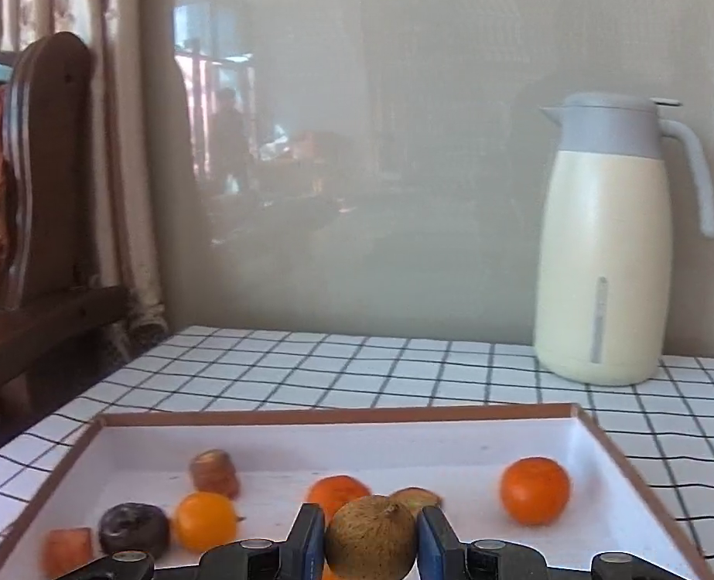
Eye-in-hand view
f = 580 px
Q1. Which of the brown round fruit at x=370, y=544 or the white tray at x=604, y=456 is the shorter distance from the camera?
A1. the brown round fruit

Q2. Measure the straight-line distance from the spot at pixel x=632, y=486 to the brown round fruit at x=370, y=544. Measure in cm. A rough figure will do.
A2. approx. 22 cm

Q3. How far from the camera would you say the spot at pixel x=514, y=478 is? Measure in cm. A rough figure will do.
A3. approx. 31 cm

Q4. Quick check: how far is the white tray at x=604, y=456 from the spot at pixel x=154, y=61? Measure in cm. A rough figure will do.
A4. approx. 70 cm

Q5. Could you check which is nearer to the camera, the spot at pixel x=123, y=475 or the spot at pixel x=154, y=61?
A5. the spot at pixel x=123, y=475

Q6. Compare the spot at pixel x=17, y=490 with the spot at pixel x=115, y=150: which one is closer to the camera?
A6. the spot at pixel x=17, y=490

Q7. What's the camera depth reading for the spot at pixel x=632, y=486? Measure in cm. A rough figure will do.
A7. approx. 28 cm

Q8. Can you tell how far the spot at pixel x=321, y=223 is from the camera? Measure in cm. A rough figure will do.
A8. approx. 69 cm

